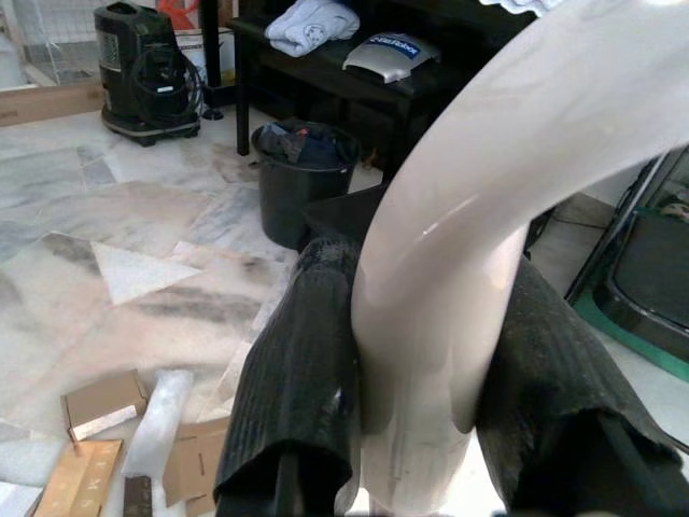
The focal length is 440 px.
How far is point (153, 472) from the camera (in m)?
0.675
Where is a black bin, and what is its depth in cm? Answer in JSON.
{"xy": [287, 185], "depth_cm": 103.6}
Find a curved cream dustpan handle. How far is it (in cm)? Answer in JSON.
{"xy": [582, 99], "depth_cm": 6.2}
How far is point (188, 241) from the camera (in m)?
1.140
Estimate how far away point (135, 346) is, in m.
0.876
